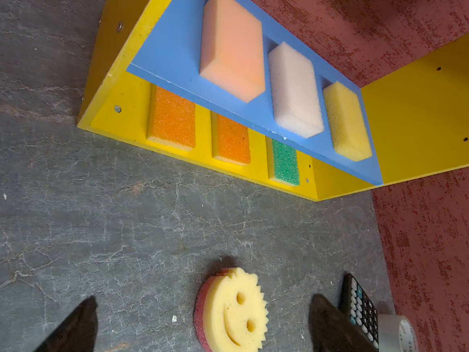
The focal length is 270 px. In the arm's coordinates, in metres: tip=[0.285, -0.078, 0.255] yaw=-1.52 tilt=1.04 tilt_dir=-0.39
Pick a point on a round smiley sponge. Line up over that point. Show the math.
Round smiley sponge: at (231, 313)
Going straight down, the gripper lands at: (56, 298)
Error right in the picture: about 0.203 m
Error up in the picture: about -0.020 m
Picture right, in the arm's axes = (cos(yaw), sin(yaw)) = (cos(-1.52), sin(-1.52)) = (0.051, -0.999)
Picture up, in the arm's axes = (-sin(yaw), cos(yaw)) = (0.999, 0.051)
Move = error right * picture right + error up * picture up = 0.203 * (0.051, -0.999) + (-0.020) * (0.999, 0.051) = (-0.010, -0.204) m
Goal = tip + move = (0.285, -0.078) + (-0.010, -0.204) = (0.275, -0.282) m
Distance to move = sqrt((-0.010)^2 + (-0.204)^2) = 0.204 m
Lined up already (within 0.02 m)? 0.204 >= 0.02, so no
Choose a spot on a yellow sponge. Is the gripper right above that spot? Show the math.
Yellow sponge: at (344, 105)
Going straight down, the gripper lands at: (56, 298)
Error right in the picture: about 0.331 m
Error up in the picture: about 0.252 m
Picture right, in the arm's axes = (cos(yaw), sin(yaw)) = (cos(-1.52), sin(-1.52)) = (0.051, -0.999)
Picture up, in the arm's axes = (-sin(yaw), cos(yaw)) = (0.999, 0.051)
Move = error right * picture right + error up * picture up = 0.331 * (0.051, -0.999) + 0.252 * (0.999, 0.051) = (0.269, -0.318) m
Goal = tip + move = (0.285, -0.078) + (0.269, -0.318) = (0.554, -0.396) m
Distance to move = sqrt(0.269^2 + (-0.318)^2) = 0.417 m
Lined up (within 0.02 m)? 0.417 >= 0.02, so no
